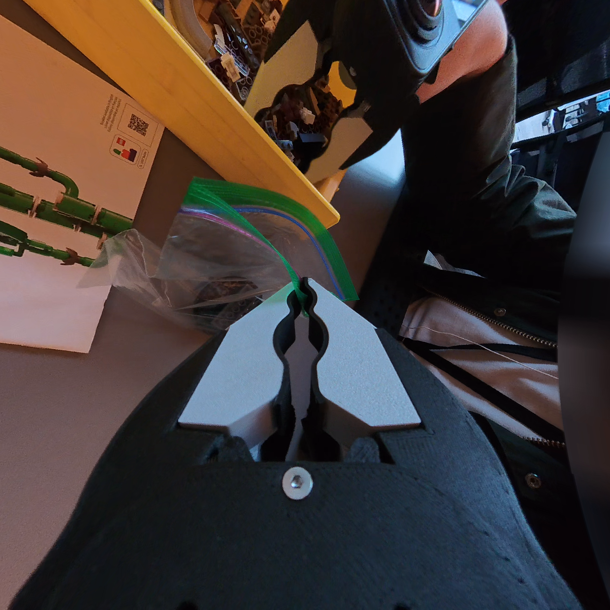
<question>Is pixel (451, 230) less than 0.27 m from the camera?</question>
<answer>no</answer>
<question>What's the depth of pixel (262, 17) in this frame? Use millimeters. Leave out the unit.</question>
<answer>250</answer>
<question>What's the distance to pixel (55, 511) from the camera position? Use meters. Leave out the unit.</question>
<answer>0.187</answer>
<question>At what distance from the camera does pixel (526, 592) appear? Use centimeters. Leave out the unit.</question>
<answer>3.8</answer>
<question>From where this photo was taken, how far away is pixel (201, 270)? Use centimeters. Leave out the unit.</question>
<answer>13.8</answer>
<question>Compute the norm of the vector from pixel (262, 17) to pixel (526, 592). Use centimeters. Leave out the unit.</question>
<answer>39.4</answer>
